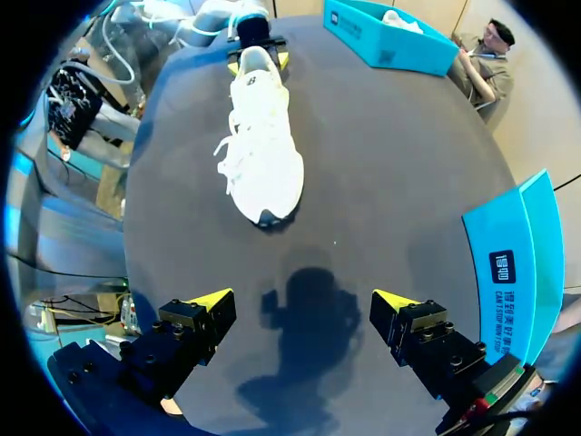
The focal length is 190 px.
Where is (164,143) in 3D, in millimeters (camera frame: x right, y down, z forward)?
(-301, -172, 307)

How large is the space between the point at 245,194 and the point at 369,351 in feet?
0.901

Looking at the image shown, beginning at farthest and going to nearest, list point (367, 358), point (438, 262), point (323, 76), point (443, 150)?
point (323, 76)
point (443, 150)
point (438, 262)
point (367, 358)

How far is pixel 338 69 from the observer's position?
1.110ft

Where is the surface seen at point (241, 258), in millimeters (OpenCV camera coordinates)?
(-86, 49, 255)

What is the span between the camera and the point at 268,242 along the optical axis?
25.9cm

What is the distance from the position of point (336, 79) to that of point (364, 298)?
42.9 centimetres

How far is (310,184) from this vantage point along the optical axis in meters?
0.276

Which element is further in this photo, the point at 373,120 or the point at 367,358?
the point at 373,120

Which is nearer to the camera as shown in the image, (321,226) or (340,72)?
(321,226)

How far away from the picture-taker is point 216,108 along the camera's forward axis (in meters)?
0.320

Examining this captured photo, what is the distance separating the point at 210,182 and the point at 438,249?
0.386 m

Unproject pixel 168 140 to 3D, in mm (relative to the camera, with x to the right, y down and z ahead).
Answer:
(-293, -180, 309)

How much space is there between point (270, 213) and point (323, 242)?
0.084m

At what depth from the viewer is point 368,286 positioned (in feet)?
0.795

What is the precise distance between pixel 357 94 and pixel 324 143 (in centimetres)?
15.5

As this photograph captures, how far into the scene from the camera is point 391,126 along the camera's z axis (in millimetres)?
297

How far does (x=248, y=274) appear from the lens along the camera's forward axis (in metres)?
0.250

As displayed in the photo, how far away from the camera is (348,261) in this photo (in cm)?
25.1

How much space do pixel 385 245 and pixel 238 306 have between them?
0.226m

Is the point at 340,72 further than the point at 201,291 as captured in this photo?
Yes

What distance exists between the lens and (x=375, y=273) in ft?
0.807

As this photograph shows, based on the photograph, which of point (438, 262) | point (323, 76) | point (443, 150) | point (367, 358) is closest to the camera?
point (367, 358)
